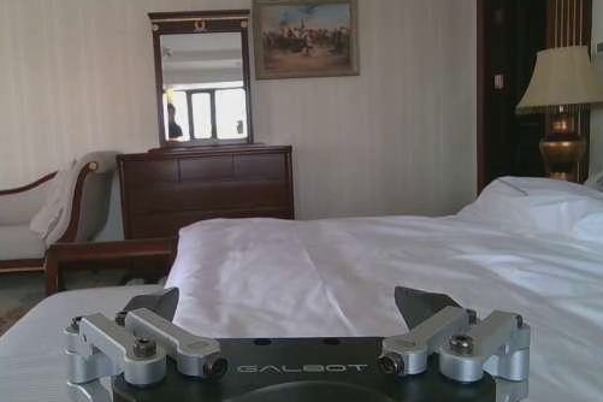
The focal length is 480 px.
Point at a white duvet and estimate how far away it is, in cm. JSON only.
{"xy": [250, 277], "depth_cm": 105.1}
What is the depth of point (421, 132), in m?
3.76
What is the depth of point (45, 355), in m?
1.10
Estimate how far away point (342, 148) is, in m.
3.73
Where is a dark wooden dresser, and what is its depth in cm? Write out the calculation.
Pixel: (172, 188)
Opposite edges: (121, 196), (292, 181)
Apparent size = √((292 - 121)² + (196 - 181)²) = 172 px
True size ≈ 114.1 cm
Depth = focal length × true size / apparent size = 480 × 114.1 / 172 = 318.4 cm
